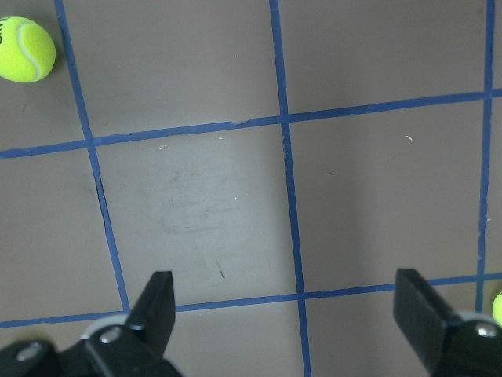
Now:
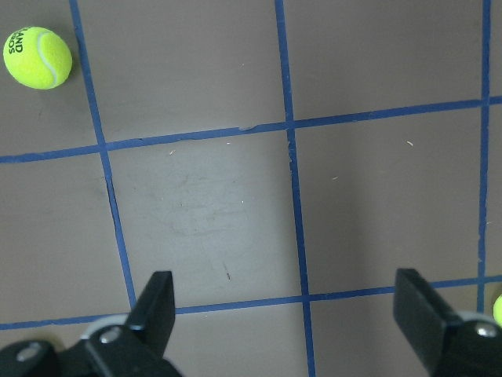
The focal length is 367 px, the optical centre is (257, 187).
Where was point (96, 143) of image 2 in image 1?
[83, 138]
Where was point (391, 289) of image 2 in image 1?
[388, 287]
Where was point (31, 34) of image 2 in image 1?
[11, 24]
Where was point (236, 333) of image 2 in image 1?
[230, 331]
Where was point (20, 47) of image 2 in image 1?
[0, 38]
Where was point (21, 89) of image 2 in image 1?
[2, 82]
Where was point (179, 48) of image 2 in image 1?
[168, 38]
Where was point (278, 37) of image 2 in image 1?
[271, 26]
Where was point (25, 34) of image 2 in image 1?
[4, 24]
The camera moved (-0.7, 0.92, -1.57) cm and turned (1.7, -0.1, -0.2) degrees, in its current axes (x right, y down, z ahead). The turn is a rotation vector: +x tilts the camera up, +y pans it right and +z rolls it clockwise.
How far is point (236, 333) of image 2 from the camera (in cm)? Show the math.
In image 1: (230, 331)
Lens distortion: small
Without the rotation = (230, 331) rotated by (-1.7, 0.1, 0.2) degrees = (230, 344)
Disparity in y = 344 − 333 = 11 px
Pixels from centre = 344 − 187 = 157 px
Depth = (focal length × move down − pixels from centre × move ahead) ÷ disparity = (367 × 0.92 − 157 × (-1.57)) ÷ 11 = (337.64 − (-246.49)) ÷ 11 = 584.13 ÷ 11 = 53.1 cm
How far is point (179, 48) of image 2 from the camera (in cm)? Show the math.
In image 1: (168, 38)
Lens distortion: small
Without the rotation = (168, 38) rotated by (-1.7, 0.1, 0.2) degrees = (170, 50)
Disparity in x = 170 − 179 = -9 px, too small to triangulate
Depth ≈ 43.8 cm
